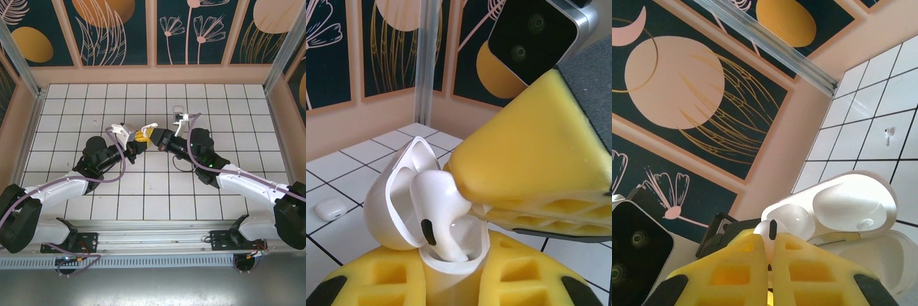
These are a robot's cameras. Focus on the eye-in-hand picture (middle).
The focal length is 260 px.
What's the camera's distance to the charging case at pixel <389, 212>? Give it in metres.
Its depth is about 0.062 m.
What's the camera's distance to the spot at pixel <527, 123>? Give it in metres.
Its depth is about 0.067 m.
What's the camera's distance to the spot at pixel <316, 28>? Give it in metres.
Its depth is about 0.487 m.
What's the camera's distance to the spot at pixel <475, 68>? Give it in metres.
Its depth is about 0.744 m.
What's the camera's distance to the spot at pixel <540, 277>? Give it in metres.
Its depth is about 0.063 m.
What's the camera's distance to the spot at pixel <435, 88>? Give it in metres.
Its depth is about 0.831 m.
